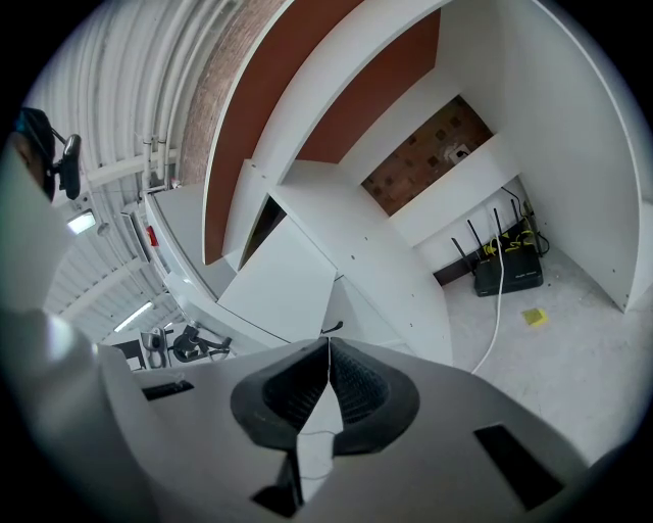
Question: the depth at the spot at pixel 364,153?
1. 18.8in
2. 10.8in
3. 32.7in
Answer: 1

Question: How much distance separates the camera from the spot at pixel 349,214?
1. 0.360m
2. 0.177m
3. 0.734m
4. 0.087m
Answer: 1

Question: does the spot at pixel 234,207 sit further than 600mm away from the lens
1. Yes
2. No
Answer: 2

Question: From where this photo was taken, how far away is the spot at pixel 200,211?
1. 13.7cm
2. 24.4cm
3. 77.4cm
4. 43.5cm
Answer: 3

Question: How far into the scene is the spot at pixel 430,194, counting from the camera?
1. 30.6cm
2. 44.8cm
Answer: 2

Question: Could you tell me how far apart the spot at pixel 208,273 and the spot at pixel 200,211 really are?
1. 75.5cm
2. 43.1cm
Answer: 2

